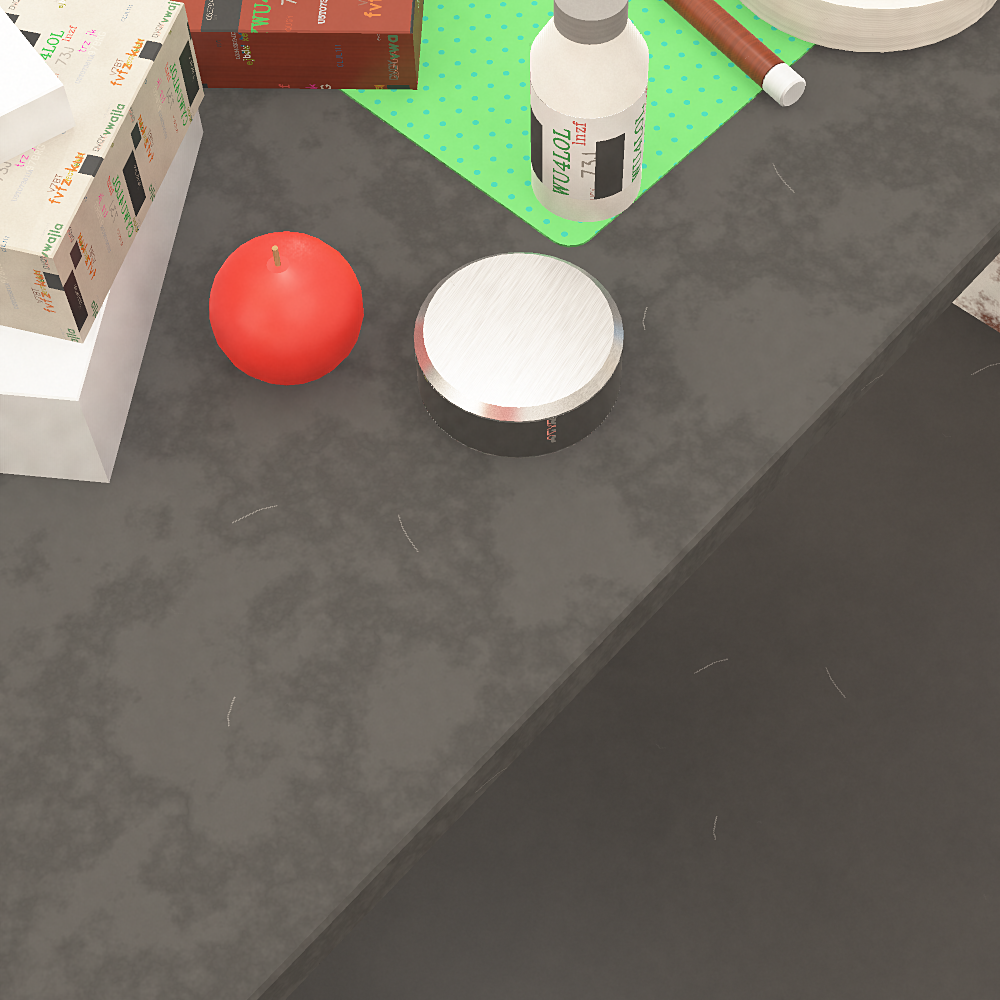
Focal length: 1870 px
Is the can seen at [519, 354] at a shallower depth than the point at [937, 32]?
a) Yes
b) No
a) Yes
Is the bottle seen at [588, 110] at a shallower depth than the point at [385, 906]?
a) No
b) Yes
b) Yes
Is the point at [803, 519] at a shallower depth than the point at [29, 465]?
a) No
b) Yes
a) No
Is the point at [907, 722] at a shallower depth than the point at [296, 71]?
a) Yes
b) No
b) No
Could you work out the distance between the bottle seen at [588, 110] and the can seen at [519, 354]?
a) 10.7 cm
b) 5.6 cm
a) 10.7 cm
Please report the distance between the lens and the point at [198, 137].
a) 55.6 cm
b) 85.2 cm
b) 85.2 cm
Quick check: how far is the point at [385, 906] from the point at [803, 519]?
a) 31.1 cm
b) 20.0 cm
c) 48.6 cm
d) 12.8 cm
c) 48.6 cm
